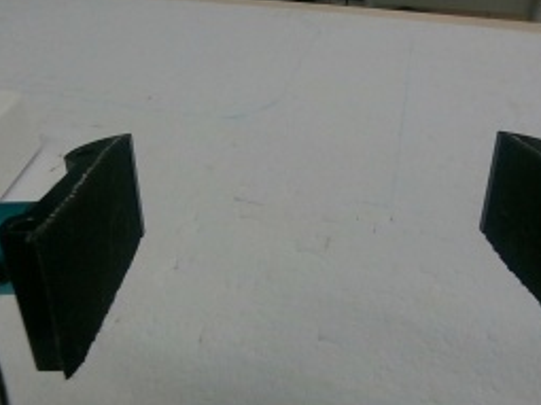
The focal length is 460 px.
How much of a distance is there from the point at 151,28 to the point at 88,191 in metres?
0.326

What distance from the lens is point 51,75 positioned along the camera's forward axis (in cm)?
30.3

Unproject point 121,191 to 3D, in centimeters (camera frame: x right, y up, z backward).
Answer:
(-3.2, 0.2, -9.9)

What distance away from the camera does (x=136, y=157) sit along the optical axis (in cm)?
22.7

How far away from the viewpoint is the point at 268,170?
0.218m

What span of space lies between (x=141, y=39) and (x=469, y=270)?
295 mm

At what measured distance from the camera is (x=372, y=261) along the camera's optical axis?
0.173 meters

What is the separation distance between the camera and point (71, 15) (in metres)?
0.402

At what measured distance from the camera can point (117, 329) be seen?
15.2cm

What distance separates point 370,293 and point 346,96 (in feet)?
0.489

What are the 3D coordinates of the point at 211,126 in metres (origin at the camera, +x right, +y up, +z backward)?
(-0.032, 0.042, -0.251)

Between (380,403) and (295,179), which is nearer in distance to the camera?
(380,403)

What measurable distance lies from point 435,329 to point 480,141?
4.93 inches

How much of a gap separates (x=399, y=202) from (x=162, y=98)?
0.156 meters

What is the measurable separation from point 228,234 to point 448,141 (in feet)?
0.420

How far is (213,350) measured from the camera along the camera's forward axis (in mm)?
145

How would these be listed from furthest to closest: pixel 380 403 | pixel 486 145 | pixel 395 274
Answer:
pixel 486 145 > pixel 395 274 > pixel 380 403

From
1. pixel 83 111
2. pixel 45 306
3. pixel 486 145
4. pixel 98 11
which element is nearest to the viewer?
pixel 45 306

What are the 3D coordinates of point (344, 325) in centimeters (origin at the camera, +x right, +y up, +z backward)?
(2.4, -4.0, -15.2)

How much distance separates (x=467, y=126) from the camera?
248 mm

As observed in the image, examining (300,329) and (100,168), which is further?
(300,329)

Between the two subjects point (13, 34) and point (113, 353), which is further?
point (13, 34)

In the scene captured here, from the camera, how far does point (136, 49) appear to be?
33.6 cm
